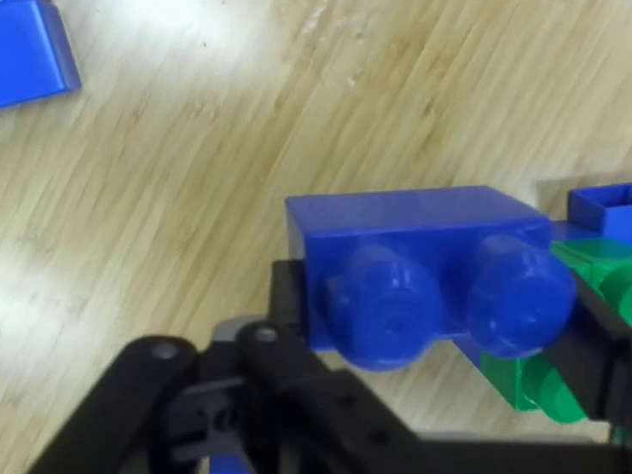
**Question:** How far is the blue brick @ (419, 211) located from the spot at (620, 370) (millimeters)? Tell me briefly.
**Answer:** ~59 mm

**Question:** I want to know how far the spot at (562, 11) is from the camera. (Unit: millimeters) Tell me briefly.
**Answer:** It's about 305 mm away.

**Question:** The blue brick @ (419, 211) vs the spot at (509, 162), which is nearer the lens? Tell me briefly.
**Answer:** The blue brick @ (419, 211) is in front.

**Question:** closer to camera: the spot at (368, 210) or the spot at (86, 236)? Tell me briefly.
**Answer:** Going with the spot at (368, 210).

